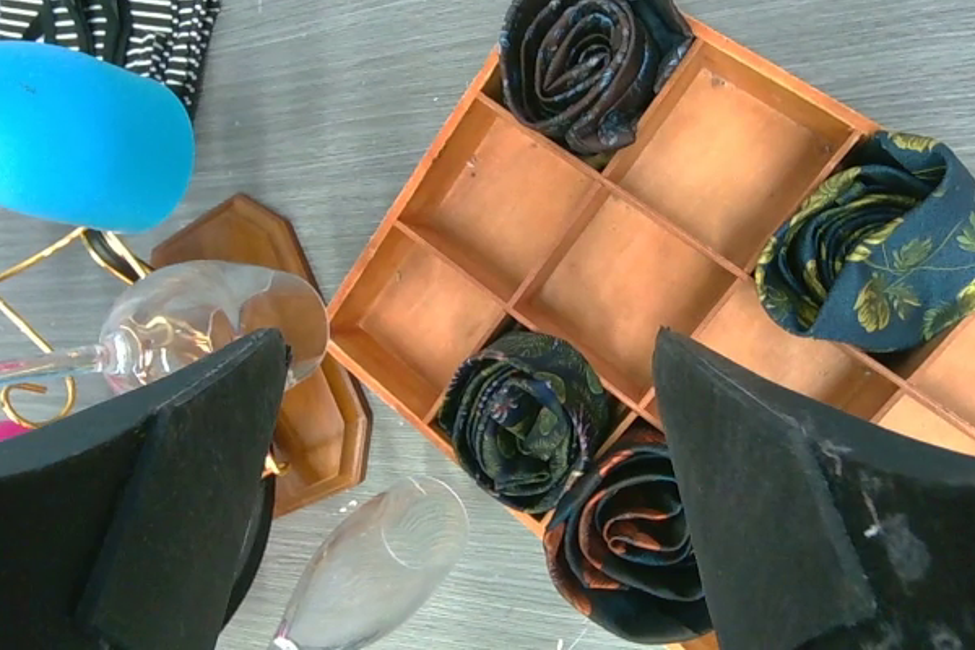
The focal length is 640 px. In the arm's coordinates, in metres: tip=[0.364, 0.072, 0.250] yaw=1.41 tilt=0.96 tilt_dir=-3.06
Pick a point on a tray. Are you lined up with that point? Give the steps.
Tray: at (504, 234)
Spot straight below the gripper: (604, 315)
Gap right in the picture ~ -0.060 m
Gap up in the picture ~ 0.049 m
Picture right, in the arm's axes = (cos(yaw), sin(yaw)) = (cos(1.41), sin(1.41)) = (0.160, 0.987)
Picture up, in the arm's axes = (-sin(yaw), cos(yaw)) = (-0.987, 0.160)
Move = gap right * picture right + gap up * picture up = -0.060 * (0.160, 0.987) + 0.049 * (-0.987, 0.160) = (-0.058, -0.051) m
Target = tip + move = (0.364, 0.072) + (-0.058, -0.051) = (0.306, 0.021) m
Distance to move = sqrt((-0.058)**2 + (-0.051)**2) = 0.077 m
Lined up (within 0.02 m)? 0.077 >= 0.02, so no
